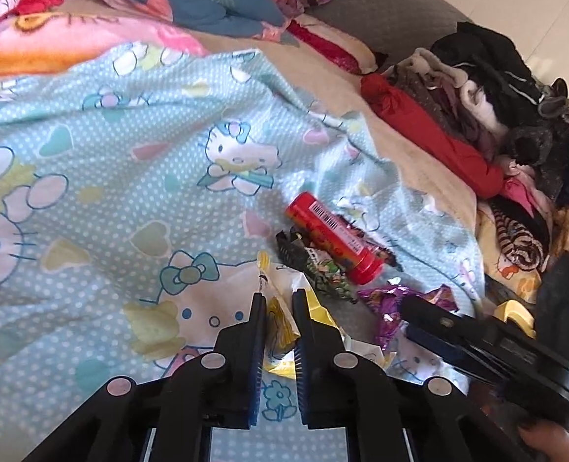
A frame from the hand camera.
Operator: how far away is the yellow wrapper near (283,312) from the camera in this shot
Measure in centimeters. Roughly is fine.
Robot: 10 cm.
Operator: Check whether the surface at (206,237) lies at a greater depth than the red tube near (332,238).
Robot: no
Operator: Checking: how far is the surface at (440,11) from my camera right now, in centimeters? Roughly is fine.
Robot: Around 107 cm.
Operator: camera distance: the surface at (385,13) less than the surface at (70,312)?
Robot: no
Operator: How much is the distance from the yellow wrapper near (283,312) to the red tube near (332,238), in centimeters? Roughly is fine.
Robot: Approximately 15 cm.
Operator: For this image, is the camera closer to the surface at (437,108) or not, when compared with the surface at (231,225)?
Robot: no
